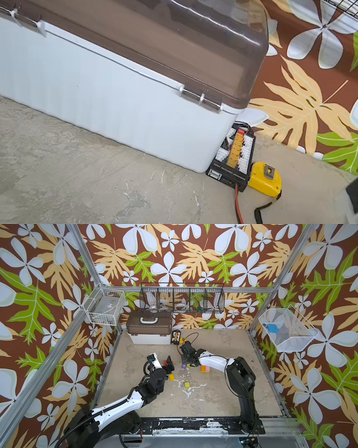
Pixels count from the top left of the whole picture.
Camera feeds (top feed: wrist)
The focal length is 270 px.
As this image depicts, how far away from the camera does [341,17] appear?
1.507ft

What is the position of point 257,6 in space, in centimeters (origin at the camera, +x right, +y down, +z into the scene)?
(12.3, -14.9, 42.1)

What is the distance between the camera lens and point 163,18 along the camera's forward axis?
31.8 cm

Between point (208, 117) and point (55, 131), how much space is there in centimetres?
21.3

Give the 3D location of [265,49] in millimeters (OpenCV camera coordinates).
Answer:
(100, -66, 307)

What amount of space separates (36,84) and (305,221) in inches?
17.13

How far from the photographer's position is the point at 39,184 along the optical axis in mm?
347

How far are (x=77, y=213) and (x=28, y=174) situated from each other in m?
0.074

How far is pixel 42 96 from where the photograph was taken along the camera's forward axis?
16.21 inches

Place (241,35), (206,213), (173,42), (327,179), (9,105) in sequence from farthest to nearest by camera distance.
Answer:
(327,179)
(9,105)
(206,213)
(173,42)
(241,35)

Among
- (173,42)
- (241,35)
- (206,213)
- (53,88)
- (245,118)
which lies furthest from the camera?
(245,118)

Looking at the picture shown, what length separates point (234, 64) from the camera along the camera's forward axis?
1.051 feet

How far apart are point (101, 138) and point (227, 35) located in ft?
0.771

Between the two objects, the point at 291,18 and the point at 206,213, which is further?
the point at 291,18

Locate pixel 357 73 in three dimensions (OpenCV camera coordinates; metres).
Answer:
(0.354, -0.073, 0.495)

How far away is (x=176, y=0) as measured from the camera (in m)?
0.308

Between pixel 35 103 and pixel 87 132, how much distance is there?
72 mm

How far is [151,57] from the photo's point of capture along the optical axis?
13.39 inches

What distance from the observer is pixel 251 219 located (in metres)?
0.384

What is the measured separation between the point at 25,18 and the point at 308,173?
49.9 centimetres

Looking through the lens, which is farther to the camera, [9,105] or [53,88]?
[9,105]

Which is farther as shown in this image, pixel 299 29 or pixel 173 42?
pixel 299 29

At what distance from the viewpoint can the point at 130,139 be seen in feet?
1.363
